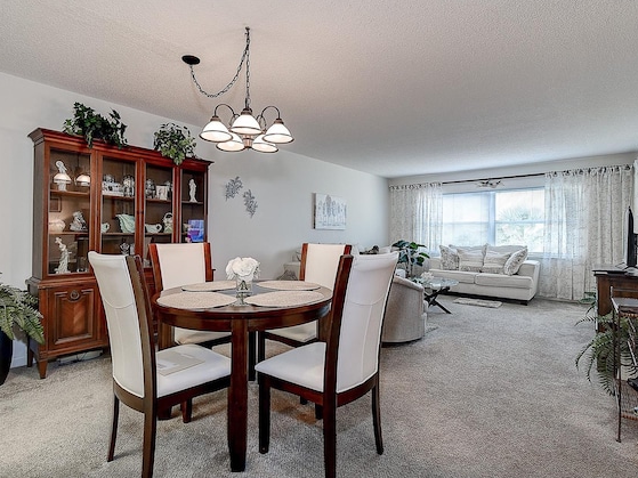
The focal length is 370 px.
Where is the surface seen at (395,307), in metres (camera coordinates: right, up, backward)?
(0.73, -0.65, -3.58)

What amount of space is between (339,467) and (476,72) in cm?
277

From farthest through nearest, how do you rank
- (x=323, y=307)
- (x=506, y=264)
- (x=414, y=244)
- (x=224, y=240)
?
(x=414, y=244)
(x=506, y=264)
(x=224, y=240)
(x=323, y=307)

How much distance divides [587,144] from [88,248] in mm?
5985

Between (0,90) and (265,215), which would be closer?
(0,90)

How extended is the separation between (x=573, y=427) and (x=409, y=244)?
207 inches

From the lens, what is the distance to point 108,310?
164 centimetres

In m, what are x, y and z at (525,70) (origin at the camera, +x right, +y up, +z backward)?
(1.52, 1.24, -2.76)

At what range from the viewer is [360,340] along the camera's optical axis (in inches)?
65.6

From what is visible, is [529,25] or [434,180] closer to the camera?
[529,25]

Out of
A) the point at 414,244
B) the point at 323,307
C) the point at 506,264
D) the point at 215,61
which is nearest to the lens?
the point at 323,307

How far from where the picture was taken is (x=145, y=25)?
2178mm

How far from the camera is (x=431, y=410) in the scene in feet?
7.53

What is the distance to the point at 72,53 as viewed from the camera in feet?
8.28

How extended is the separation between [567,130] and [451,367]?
126 inches

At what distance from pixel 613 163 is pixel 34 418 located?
24.1 ft

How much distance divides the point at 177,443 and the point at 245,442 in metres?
0.46

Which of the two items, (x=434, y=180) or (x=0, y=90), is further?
(x=434, y=180)

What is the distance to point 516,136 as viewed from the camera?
15.1ft

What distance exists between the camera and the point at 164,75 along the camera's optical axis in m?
2.88

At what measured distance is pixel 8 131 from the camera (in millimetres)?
2900

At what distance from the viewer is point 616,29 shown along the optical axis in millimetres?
2199

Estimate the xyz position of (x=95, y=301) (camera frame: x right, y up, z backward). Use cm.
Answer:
(-181, -51, -300)
